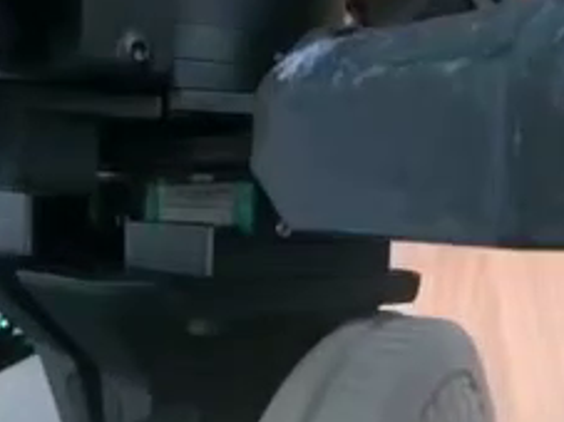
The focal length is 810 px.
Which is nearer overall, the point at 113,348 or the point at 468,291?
the point at 113,348

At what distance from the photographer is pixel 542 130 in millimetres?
59

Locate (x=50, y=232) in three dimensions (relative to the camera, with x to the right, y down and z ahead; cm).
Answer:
(-3.9, 0.4, 13.8)

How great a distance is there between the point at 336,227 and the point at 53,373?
9.1cm

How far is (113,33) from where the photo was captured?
0.372 feet

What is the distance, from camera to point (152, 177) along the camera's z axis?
129mm

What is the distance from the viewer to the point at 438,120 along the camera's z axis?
64mm

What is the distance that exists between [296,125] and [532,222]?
1.05 inches

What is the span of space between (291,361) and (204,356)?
0.015 m

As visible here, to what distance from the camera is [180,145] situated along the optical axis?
0.126 m

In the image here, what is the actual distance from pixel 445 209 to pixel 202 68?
2.51 inches

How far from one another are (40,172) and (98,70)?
0.023 meters

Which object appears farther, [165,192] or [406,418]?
[165,192]

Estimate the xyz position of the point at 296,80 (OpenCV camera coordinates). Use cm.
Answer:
(0.2, -1.2, 7.8)

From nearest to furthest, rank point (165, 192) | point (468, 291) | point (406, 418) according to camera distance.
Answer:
1. point (406, 418)
2. point (165, 192)
3. point (468, 291)

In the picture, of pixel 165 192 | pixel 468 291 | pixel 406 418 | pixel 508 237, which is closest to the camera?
pixel 508 237

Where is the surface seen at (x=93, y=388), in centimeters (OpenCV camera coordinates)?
(-3.3, 3.1, 14.0)

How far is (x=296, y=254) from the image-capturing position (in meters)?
0.119

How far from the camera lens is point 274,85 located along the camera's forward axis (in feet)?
0.264

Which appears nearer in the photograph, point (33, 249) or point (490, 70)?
point (490, 70)

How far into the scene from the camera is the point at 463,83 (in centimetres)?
6.2

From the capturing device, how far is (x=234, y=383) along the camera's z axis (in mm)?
124
